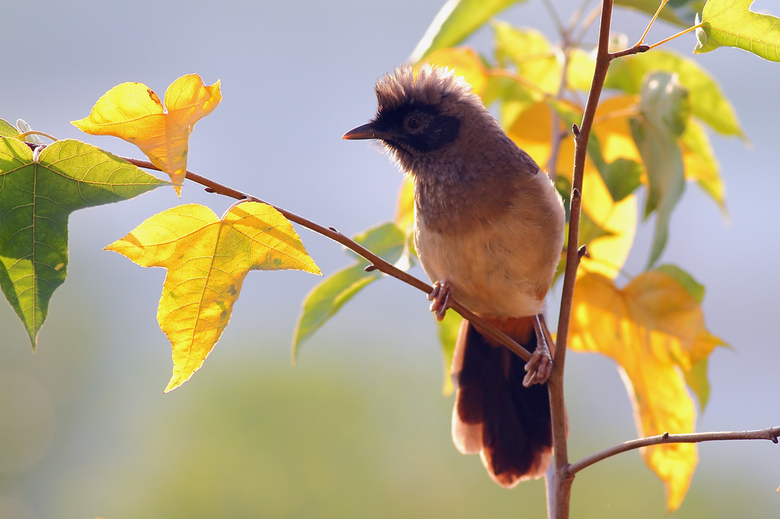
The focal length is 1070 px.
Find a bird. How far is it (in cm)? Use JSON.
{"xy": [480, 257], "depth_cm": 70.6}
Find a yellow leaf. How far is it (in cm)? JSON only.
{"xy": [649, 358], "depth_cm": 65.9}
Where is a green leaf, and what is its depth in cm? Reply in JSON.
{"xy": [661, 150], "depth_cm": 65.3}
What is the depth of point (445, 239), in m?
0.72
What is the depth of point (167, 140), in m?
0.48
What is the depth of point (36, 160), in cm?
47.9
